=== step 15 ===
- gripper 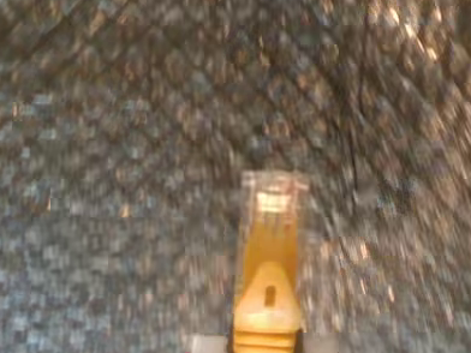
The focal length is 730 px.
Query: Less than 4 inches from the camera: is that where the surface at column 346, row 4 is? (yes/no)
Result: no
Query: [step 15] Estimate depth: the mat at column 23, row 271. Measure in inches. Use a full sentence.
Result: Judging by eye, the mat at column 23, row 271 is 9.4 inches from the camera.
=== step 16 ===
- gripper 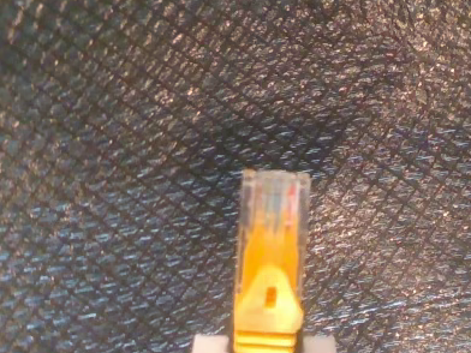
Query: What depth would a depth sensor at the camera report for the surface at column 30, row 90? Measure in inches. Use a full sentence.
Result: In camera coordinates, the surface at column 30, row 90 has a depth of 14.5 inches.
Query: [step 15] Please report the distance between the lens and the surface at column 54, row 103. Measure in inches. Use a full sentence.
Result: The camera's distance to the surface at column 54, row 103 comes out to 8.8 inches.
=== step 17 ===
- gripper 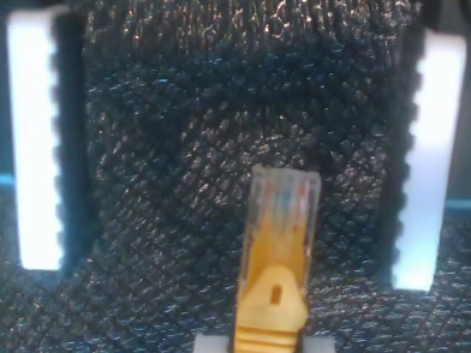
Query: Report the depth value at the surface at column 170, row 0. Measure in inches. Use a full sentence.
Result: From where the picture was taken, the surface at column 170, row 0 is about 16.7 inches away.
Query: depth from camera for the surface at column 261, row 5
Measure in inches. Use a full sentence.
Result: The camera is separated from the surface at column 261, row 5 by 16.4 inches.
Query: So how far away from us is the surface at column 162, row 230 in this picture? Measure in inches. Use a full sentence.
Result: Measured from the camera, the surface at column 162, row 230 is 15.7 inches away.
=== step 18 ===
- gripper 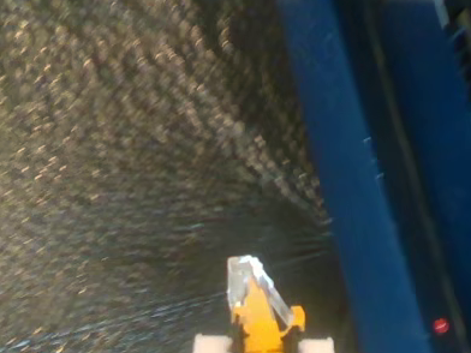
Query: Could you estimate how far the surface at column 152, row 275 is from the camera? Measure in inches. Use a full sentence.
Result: From the viewpoint of this photo, the surface at column 152, row 275 is 18.9 inches away.
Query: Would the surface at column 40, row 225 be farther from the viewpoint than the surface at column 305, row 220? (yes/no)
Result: no
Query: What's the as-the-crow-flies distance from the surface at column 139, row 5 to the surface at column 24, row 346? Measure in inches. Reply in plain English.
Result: Straight-line distance, the surface at column 139, row 5 to the surface at column 24, row 346: 9.7 inches.
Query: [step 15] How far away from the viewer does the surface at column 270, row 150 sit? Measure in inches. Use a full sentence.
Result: The estimated depth of the surface at column 270, row 150 from the camera is 8.9 inches.
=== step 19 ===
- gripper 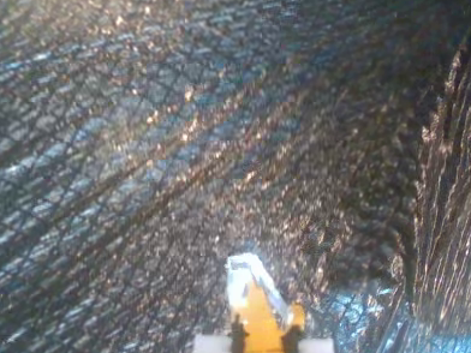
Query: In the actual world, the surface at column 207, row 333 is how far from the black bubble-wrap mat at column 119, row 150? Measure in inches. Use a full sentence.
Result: In the real scene, the surface at column 207, row 333 and the black bubble-wrap mat at column 119, row 150 are separated by 3.8 inches, point to point.
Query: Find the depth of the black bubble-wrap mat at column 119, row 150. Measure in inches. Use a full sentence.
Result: In this image, the depth of the black bubble-wrap mat at column 119, row 150 is roughly 13.6 inches.
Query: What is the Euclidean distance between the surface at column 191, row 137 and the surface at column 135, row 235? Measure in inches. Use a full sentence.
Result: The surface at column 191, row 137 and the surface at column 135, row 235 sit about 2.1 inches from each other.
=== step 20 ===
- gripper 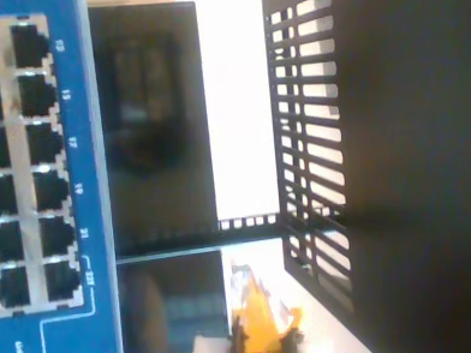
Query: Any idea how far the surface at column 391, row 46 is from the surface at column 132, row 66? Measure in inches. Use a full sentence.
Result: The distance of the surface at column 391, row 46 from the surface at column 132, row 66 is about 23.7 inches.
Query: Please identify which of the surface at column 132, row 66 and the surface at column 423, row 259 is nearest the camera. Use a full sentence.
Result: Looking at the surface at column 132, row 66 and the surface at column 423, row 259, what sits nearer the lens is the surface at column 423, row 259.
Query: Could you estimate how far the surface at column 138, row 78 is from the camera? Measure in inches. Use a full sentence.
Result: In camera coordinates, the surface at column 138, row 78 has a depth of 37.0 inches.
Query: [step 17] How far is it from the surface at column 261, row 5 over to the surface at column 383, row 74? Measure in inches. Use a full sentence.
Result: The surface at column 261, row 5 and the surface at column 383, row 74 are 3.1 inches apart.
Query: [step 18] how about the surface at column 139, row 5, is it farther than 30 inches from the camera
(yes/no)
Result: no
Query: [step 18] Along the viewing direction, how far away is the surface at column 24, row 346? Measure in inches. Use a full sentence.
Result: The surface at column 24, row 346 sits 17.3 inches from the camera.
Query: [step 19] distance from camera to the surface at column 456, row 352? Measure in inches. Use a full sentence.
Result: The surface at column 456, row 352 has a depth from the camera of 14.5 inches.
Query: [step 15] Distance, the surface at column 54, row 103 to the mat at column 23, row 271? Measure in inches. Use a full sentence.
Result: Between the surface at column 54, row 103 and the mat at column 23, row 271, the distance is 2.2 inches.
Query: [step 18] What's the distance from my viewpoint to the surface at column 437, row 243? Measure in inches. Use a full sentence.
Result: Judging by eye, the surface at column 437, row 243 is 22.5 inches from the camera.
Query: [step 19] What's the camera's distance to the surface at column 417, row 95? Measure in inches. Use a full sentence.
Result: The depth at the surface at column 417, row 95 is 14.4 inches.
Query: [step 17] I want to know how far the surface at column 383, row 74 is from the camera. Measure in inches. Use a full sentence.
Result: The photo places the surface at column 383, row 74 at a depth of 15.8 inches.
